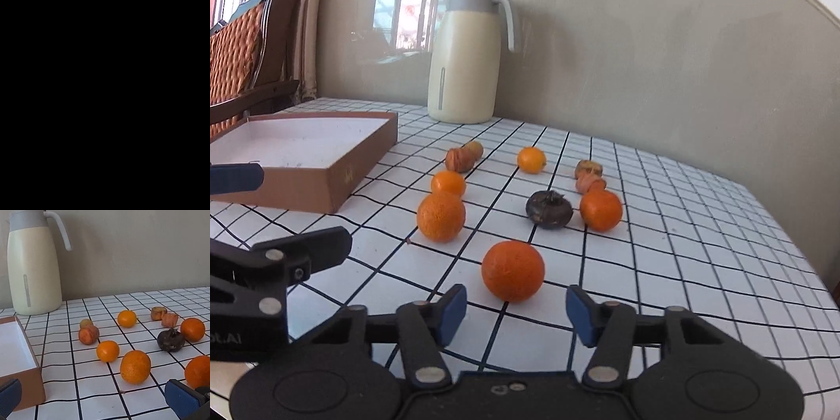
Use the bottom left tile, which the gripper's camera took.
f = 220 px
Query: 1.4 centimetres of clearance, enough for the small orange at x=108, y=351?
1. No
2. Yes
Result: 1.
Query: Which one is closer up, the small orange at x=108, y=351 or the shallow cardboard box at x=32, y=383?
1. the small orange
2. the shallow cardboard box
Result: 2.
